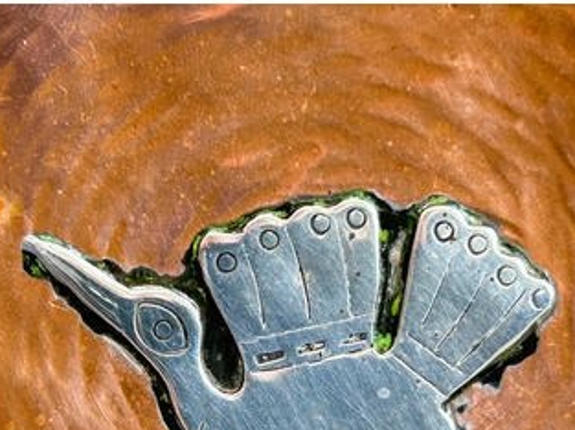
Seen from the camera, the silver bird figure near column 324, row 361 lies at a depth of 99 mm.
